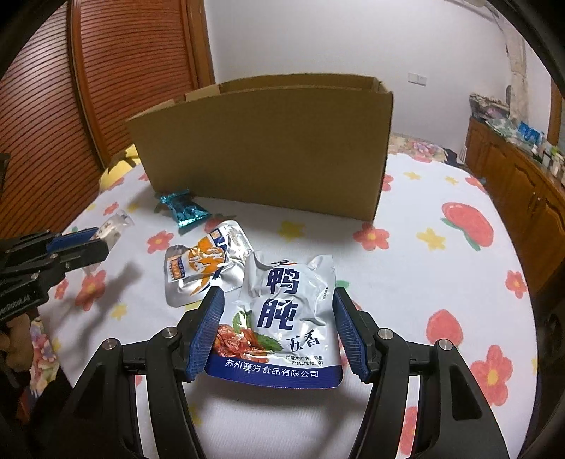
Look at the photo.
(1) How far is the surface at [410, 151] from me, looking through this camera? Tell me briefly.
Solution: Close to 98.2cm.
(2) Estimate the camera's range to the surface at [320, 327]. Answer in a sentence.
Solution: That's 10.2cm.
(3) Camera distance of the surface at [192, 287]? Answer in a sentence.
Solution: It's about 16.1cm away.
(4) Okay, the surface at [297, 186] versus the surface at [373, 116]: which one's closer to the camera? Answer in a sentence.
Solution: That's the surface at [373, 116].
